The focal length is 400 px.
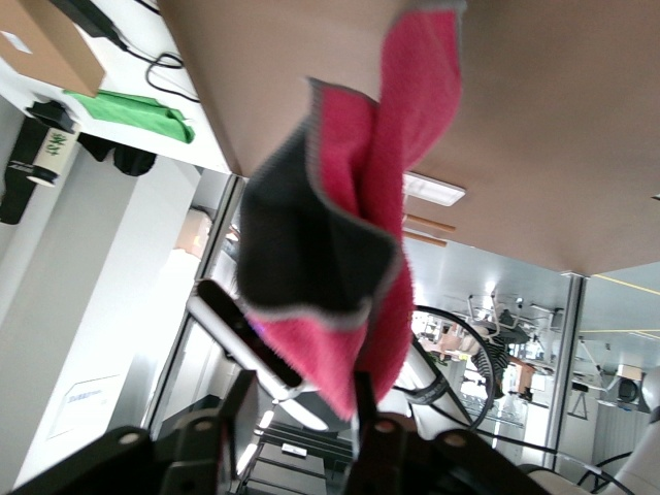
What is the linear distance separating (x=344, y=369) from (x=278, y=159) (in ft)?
0.374

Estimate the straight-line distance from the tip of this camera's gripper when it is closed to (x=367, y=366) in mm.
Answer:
51

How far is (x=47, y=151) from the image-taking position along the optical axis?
1.187 metres

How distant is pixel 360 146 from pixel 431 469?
16.5cm

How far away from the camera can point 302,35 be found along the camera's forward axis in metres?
0.600

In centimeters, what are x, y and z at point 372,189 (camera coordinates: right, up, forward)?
(2.2, 3.2, 21.6)

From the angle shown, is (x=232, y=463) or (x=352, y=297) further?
(x=352, y=297)

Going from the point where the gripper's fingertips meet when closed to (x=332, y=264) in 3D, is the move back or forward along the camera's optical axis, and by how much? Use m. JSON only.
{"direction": "forward", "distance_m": 0.025}

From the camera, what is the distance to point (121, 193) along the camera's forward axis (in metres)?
2.426

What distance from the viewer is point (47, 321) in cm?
225.0

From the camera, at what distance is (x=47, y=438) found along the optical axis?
89.25 inches

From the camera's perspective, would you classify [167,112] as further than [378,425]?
Yes

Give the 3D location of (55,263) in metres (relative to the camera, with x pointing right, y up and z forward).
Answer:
(-1.609, -0.083, 2.293)

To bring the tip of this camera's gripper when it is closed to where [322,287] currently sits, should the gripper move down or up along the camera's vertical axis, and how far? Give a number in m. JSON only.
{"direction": "up", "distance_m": 0.042}

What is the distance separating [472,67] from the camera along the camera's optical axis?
1.864 ft

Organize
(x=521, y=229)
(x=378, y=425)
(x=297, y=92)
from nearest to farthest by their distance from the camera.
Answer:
(x=378, y=425) < (x=297, y=92) < (x=521, y=229)

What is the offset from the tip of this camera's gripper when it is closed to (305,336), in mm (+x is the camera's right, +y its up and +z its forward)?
(-2, 19, 20)

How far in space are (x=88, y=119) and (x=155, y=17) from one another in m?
0.666

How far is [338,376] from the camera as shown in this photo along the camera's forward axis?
18.2cm

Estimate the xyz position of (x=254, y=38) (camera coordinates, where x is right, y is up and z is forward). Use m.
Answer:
(-0.126, 0.338, 0.637)

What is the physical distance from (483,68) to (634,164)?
340 millimetres

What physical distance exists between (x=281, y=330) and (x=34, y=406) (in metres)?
2.717

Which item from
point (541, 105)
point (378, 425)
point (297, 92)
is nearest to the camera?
point (378, 425)

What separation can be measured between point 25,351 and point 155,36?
2.267 meters

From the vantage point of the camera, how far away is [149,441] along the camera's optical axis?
4.28 inches

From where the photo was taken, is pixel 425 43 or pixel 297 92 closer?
pixel 425 43

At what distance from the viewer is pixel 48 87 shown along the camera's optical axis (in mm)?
1029
